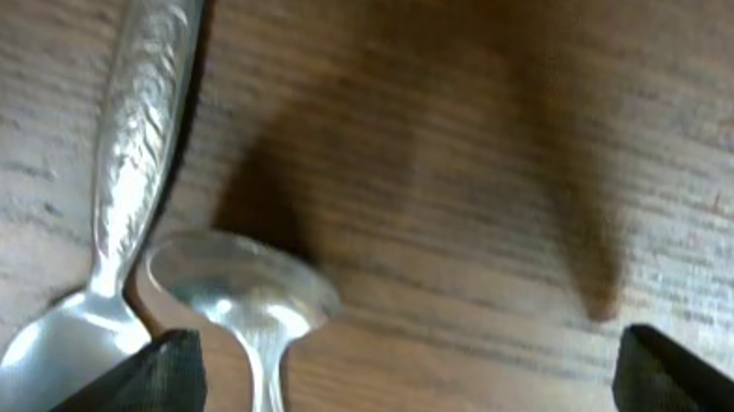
Is the statement 'the metal utensil at pixel (88, 332) is to the left of the gripper, as the camera sees it' false or true? true
If image x increased to the left instead, would the x of the metal utensil at pixel (88, 332) minus the x of the spoon at pixel (244, 283) be negative or positive? positive
If the wrist turned the camera toward the spoon at pixel (244, 283), would it be turning right or left? left
